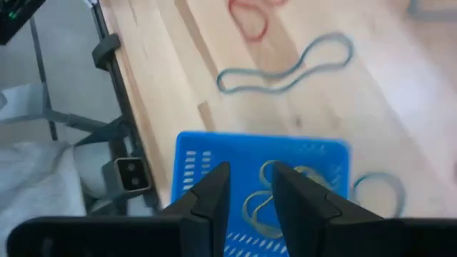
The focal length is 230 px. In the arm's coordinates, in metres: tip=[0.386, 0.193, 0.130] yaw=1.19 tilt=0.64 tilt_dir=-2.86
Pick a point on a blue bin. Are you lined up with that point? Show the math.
Blue bin: pixel (205, 148)
Spot straight below the gripper: (296, 165)
Offset right in the image ~ -0.095 m
Offset up in the image ~ 0.018 m
Image right, in the arm's axes = (cos(yaw), sin(yaw)) = (cos(1.19), sin(1.19)) = (0.372, 0.928)
Image up, in the arm's axes = (-sin(yaw), cos(yaw)) = (-0.928, 0.372)
Move = offset right * image right + offset up * image up = -0.095 * (0.372, 0.928) + 0.018 * (-0.928, 0.372) = (-0.052, -0.081) m
Goal = tip + move = (0.386, 0.193) + (-0.052, -0.081) = (0.334, 0.112) m
Length of the move = sqrt((-0.052)**2 + (-0.081)**2) = 0.096 m
Lined up (within 0.02 m)? 0.096 >= 0.02, so no
